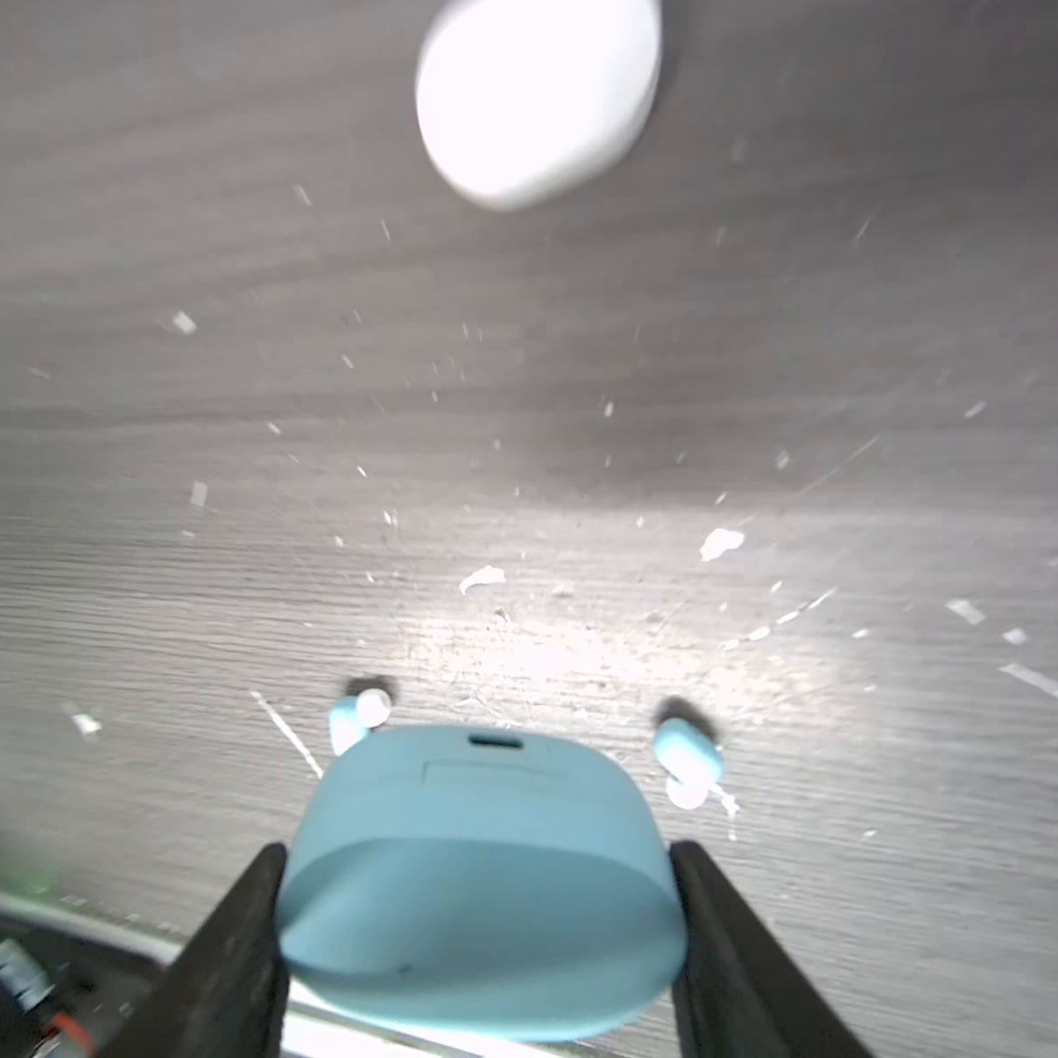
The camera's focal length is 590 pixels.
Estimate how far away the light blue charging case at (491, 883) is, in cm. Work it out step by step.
Actual size ≈ 5.7 cm
Opposite edges: (288, 863), (680, 903)
Size in pixels = √((680 - 288)² + (903 - 863)²) = 394 px
Depth = focal length × actual size / size in pixels = 590 × 5.7 / 394 = 8.5 cm
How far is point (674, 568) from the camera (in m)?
0.180
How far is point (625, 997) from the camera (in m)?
0.088
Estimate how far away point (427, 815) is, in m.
0.083
